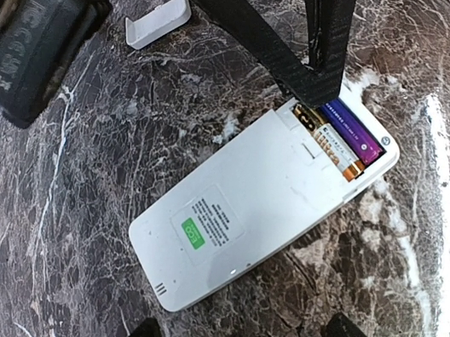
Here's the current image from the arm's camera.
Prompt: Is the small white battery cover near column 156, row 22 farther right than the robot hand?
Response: nope

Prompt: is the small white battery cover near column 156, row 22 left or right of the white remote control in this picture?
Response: left

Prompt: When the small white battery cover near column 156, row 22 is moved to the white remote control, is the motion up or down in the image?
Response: down

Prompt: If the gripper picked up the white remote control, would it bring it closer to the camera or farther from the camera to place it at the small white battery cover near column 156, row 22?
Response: farther

